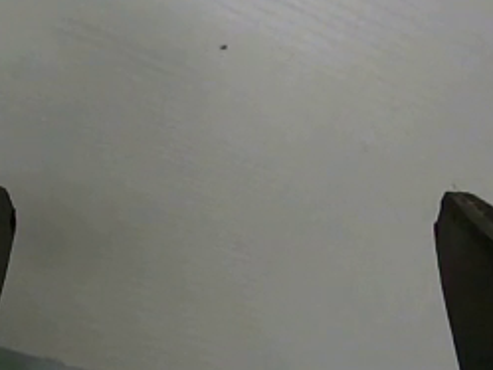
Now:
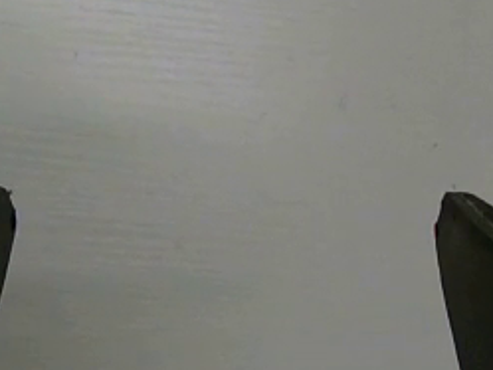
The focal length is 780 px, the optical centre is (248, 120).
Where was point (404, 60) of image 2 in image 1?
out of view
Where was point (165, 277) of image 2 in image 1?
[345, 177]
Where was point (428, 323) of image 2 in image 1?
out of view
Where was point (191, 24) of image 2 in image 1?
out of view
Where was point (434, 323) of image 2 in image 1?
out of view
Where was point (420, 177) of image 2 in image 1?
out of view
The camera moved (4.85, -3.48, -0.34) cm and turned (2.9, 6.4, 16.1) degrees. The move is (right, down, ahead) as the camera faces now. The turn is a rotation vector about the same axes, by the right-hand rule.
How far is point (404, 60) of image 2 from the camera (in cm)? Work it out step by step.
In image 1: out of view, so can't triangulate
Estimated depth ≈ 36.6 cm
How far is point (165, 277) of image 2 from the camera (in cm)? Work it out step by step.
In image 1: (345, 177)
Lens distortion: small
With the camera's turn undone = (345, 177) rotated by (-2.9, -6.4, -16.1) degrees = (276, 199)
Parallax in x = 276 − 165 = 111 px
Pixels from centre = 276 − 248 = 28 px
Depth = (focal length × move right − pixels from centre × move ahead) / parallax = (780 × 4.85 − 28 × (-0.34)) / 111 = (3783 − (-9.52)) / 111 = 3792.52 / 111 = 34.2 cm
